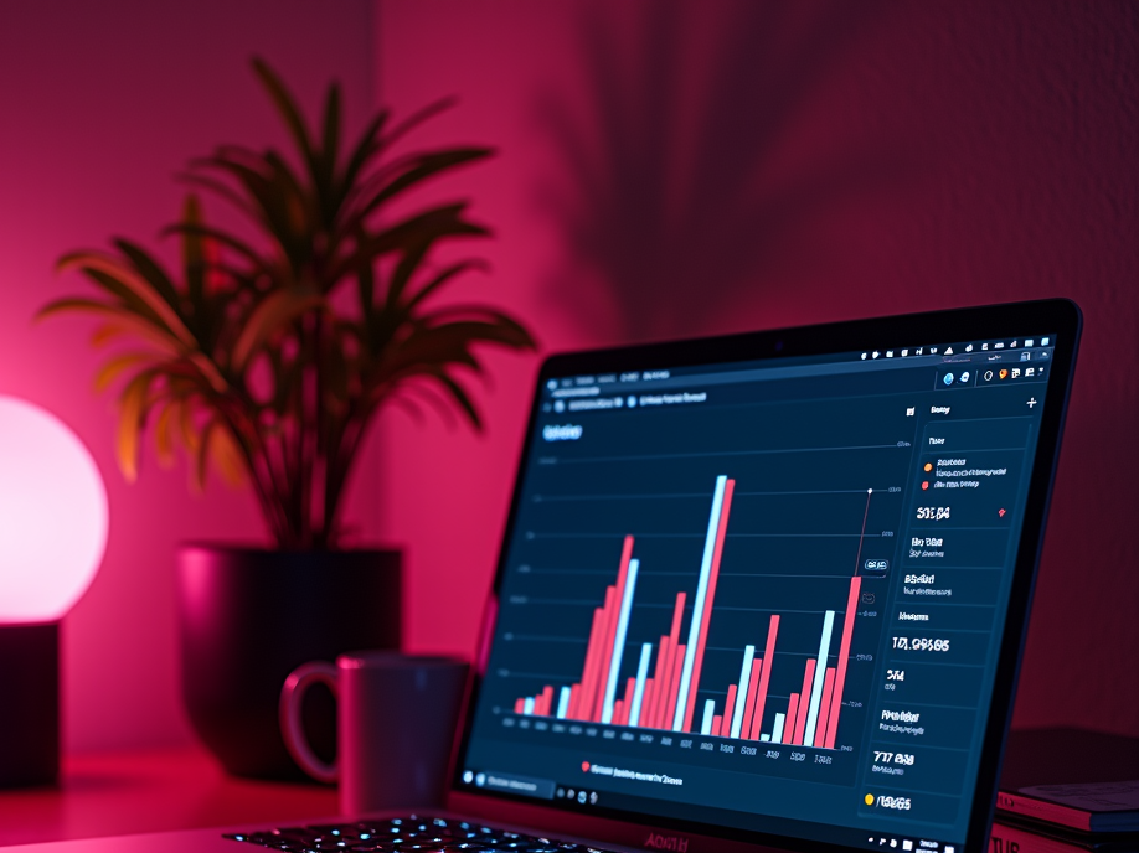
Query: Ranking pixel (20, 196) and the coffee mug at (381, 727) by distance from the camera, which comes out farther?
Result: Pixel (20, 196)
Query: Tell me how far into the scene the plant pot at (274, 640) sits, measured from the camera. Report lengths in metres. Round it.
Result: 1.32 metres
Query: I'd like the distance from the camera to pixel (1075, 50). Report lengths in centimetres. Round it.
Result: 117 centimetres
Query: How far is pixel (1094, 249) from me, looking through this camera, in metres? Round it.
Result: 1.17 metres
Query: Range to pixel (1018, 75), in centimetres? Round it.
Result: 119 centimetres
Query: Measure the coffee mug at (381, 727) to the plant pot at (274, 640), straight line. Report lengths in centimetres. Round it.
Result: 15 centimetres
